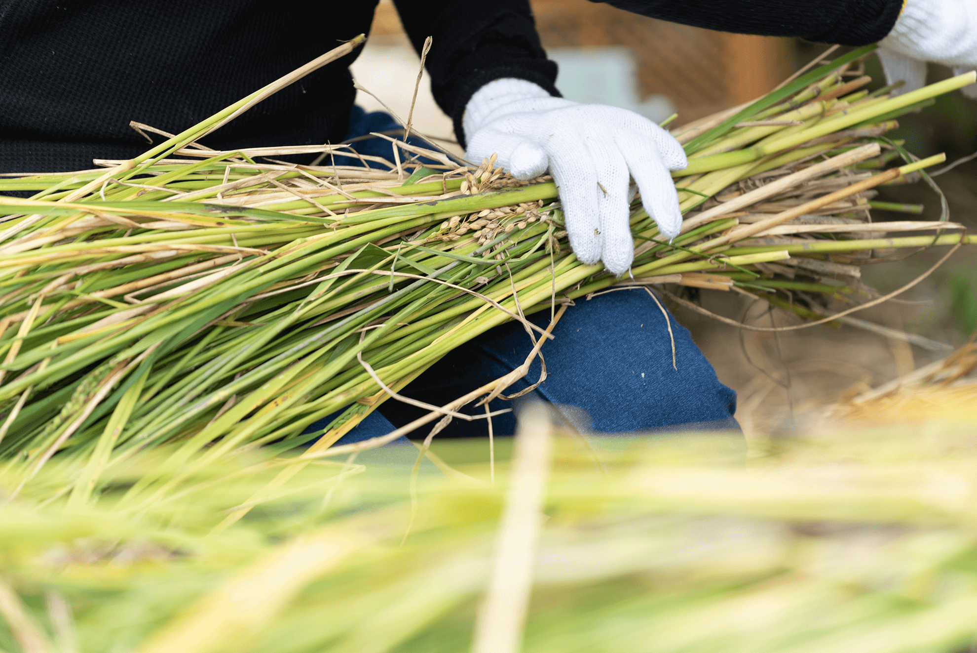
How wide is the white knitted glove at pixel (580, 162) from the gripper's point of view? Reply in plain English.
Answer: Maybe 3.6 inches.
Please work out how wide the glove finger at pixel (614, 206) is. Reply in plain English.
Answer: 0.8 inches, roughly.
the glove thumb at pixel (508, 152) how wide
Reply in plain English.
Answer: Roughly 0.9 inches.
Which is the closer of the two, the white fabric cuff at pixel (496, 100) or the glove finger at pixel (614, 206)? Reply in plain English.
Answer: The glove finger is nearer the lens.
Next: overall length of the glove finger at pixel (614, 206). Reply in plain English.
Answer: Maybe 3.5 inches.
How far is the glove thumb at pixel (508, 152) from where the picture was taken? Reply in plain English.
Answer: Maybe 18.1 inches.
